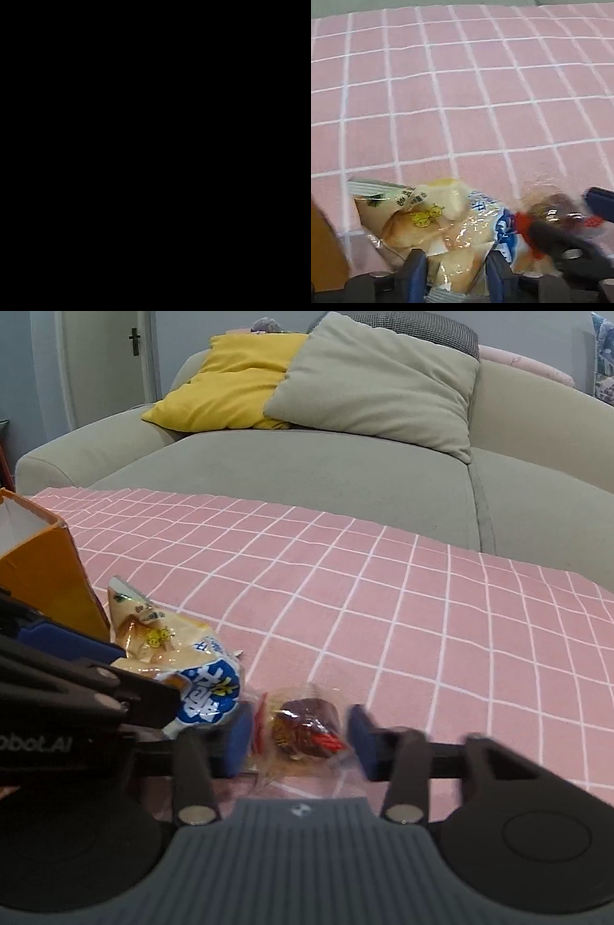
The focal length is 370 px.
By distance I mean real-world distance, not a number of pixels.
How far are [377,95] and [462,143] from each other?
8.8 centimetres

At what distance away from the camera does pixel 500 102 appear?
30.1cm

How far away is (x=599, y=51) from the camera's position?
1.181ft

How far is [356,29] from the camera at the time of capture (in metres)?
0.371

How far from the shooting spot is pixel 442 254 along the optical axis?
0.142 meters

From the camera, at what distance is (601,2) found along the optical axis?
0.442 meters

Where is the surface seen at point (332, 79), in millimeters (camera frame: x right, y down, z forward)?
(-117, -66, 314)

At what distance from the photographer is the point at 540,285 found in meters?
0.093

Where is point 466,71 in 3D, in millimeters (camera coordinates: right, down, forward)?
(4, -72, 324)

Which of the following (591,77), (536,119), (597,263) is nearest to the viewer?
(597,263)

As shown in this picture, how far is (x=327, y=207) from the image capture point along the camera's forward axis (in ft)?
0.771

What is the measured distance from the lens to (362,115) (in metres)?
0.286

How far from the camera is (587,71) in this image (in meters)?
0.336

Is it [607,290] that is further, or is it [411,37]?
[411,37]

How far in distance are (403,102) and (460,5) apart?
18.3 centimetres

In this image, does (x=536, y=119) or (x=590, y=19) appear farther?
(x=590, y=19)

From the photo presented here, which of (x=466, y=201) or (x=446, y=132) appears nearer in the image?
(x=466, y=201)

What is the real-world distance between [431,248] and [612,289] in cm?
7.8

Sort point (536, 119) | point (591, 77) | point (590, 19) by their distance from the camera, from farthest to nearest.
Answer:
point (590, 19) > point (591, 77) > point (536, 119)

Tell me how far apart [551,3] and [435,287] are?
0.415 meters

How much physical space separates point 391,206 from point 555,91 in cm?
20.8

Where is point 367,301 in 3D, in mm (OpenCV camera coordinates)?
(-23, 37, 83)

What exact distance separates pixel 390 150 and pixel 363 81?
3.30 inches
